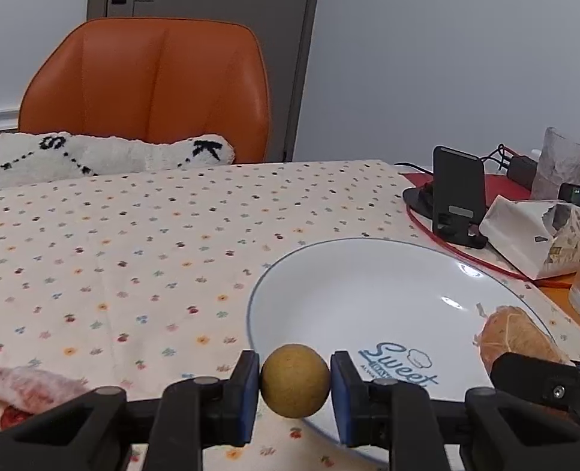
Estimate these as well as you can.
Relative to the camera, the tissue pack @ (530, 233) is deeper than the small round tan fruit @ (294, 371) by 25 centimetres.
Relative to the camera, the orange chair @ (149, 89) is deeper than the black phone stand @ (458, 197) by 31 centimetres.
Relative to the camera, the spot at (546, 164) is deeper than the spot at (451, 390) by 25 centimetres.
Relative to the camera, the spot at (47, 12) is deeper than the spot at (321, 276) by 95 centimetres.
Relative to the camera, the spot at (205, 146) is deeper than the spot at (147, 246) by 33 centimetres.
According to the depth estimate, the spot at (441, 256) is 34 centimetres from the camera.
